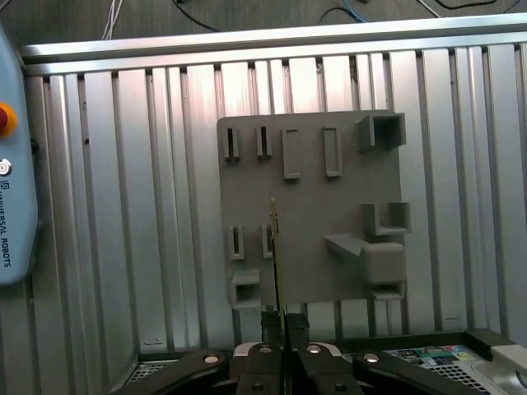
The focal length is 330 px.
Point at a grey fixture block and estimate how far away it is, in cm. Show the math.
Position in the image: (394, 213)
Opposite edges: (362, 220), (409, 217)
Apparent size = √((409 − 362)² + (220 − 217)²) = 47 px
Real size ≈ 4.9 cm
Depth = focal length × real size / apparent size = 330 × 4.9 / 47 = 34.4 cm
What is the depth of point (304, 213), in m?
0.373
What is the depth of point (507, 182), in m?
0.384
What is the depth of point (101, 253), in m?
0.376
